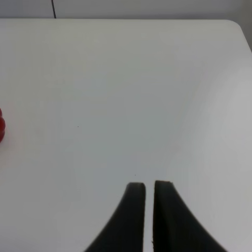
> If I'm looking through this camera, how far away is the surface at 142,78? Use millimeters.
567
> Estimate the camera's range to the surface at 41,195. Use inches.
16.4
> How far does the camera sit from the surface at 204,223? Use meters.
0.393
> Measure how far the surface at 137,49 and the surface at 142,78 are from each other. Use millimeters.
87
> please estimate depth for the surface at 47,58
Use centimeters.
60.0
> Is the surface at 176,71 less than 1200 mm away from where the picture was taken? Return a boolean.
true
